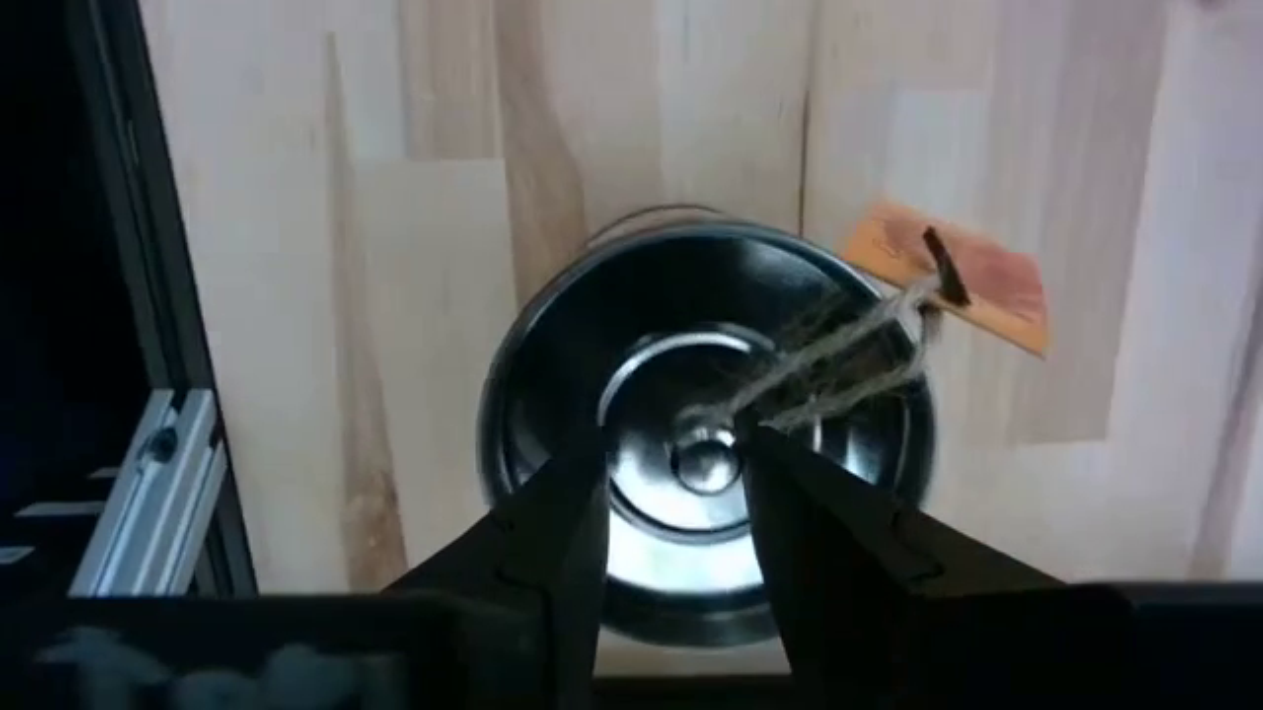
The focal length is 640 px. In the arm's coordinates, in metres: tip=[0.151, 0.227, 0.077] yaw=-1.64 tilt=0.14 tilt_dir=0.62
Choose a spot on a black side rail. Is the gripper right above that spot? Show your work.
Black side rail: at (150, 296)
Where the gripper would land: (689, 349)
Gap right in the picture ≈ -0.155 m
Gap up in the picture ≈ 0.013 m
Picture right, in the arm's axes = (cos(yaw), sin(yaw)) = (cos(-1.64), sin(-1.64)) = (-0.069, -0.998)
Picture up, in the arm's axes = (-sin(yaw), cos(yaw)) = (0.998, -0.069)
Move = gap right × picture right + gap up × picture up = -0.155 × (-0.069, -0.998) + 0.013 × (0.998, -0.069) = (0.024, 0.154) m
Goal = tip + move = (0.151, 0.227) + (0.024, 0.154) = (0.175, 0.381) m
Length of the move = √(0.024² + 0.154²) = 0.156 m
Lined up (within 0.02 m)? 0.156 ≥ 0.02, so no
